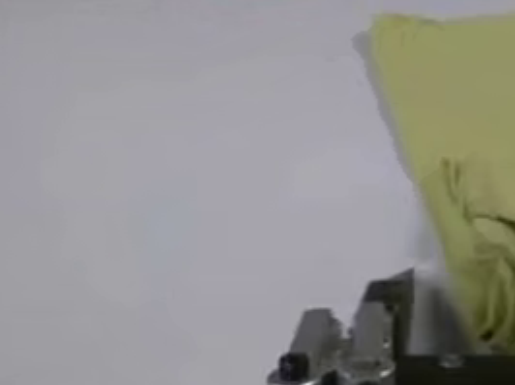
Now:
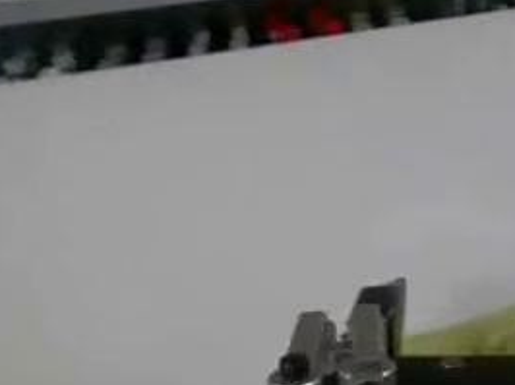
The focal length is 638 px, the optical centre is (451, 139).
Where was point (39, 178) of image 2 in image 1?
out of view
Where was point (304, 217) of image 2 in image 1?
[239, 153]
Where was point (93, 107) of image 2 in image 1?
[26, 24]
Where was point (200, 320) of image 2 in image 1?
[97, 259]
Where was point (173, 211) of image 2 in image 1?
[91, 139]
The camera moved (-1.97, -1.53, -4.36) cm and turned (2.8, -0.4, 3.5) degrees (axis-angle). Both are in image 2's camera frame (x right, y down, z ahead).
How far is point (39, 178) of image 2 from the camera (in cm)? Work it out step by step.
Same point in image 1: out of view, so can't triangulate
Estimated depth ≈ 39.7 cm
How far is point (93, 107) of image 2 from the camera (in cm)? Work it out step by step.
Same point in image 1: (26, 24)
Lens distortion: too large to triangulate
Estimated depth ≈ 47.5 cm
